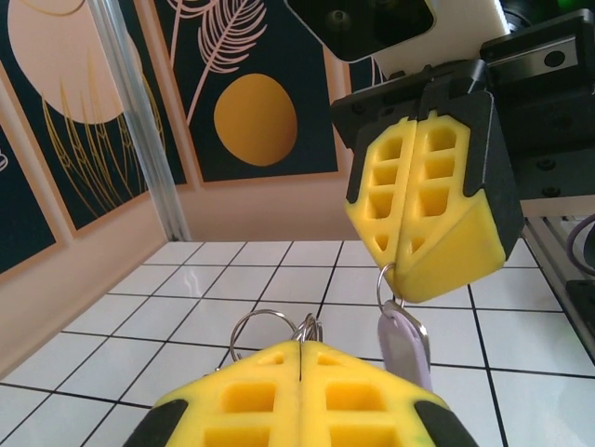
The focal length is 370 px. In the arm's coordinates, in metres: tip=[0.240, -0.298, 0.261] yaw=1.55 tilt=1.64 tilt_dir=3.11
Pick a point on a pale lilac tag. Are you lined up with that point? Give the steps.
Pale lilac tag: at (406, 344)
Where the gripper would land if lowered vertically: below the image
Error right in the image ~ 0.029 m
Error up in the image ~ 0.012 m
Image right, in the arm's axes = (cos(yaw), sin(yaw)) = (cos(1.55), sin(1.55)) = (0.021, 1.000)
Image up, in the arm's axes = (-sin(yaw), cos(yaw)) = (-1.000, 0.021)
Move = error right * image right + error up * image up = 0.029 * (0.021, 1.000) + 0.012 * (-1.000, 0.021) = (-0.011, 0.029) m
New position = tip + move = (0.240, -0.298) + (-0.011, 0.029) = (0.229, -0.269) m
Distance to move = sqrt((-0.011)**2 + 0.029**2) = 0.031 m
Lined up (within 0.02 m)? 0.031 >= 0.02, so no
